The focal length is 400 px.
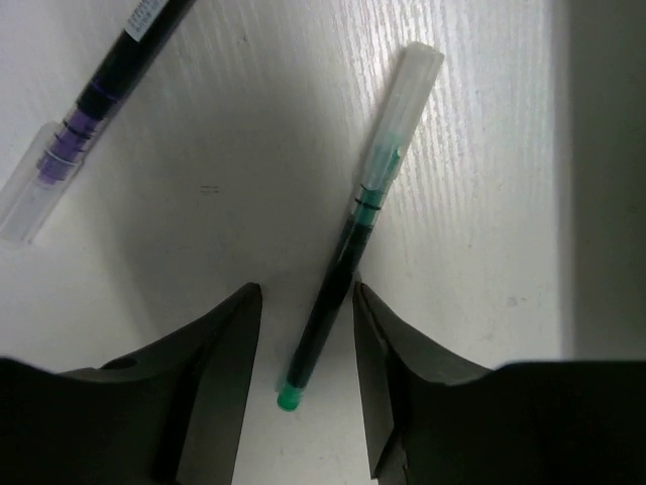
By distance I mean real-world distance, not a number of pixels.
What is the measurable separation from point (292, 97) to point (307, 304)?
2.95 inches

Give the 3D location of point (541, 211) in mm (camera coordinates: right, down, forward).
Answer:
(78, -13, 141)

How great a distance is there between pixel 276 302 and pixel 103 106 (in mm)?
87

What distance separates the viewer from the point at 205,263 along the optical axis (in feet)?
0.478

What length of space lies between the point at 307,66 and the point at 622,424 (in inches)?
4.66

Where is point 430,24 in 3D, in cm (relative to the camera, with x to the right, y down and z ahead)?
(3.2, -6.7, 11.8)

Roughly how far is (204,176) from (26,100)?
2.32 inches

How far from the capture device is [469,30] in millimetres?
119

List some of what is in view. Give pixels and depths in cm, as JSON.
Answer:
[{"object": "green pen", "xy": [360, 217], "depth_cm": 13.7}]

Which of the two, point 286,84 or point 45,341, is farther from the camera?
point 45,341

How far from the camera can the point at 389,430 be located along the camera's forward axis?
7.4 centimetres

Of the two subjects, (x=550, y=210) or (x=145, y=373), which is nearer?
(x=145, y=373)

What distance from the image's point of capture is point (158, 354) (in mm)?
81

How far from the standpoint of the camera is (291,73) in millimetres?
122

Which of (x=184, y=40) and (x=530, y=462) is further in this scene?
(x=184, y=40)

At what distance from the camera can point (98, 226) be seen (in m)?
0.140

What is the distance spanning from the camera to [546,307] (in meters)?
0.156

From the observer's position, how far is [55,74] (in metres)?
0.121
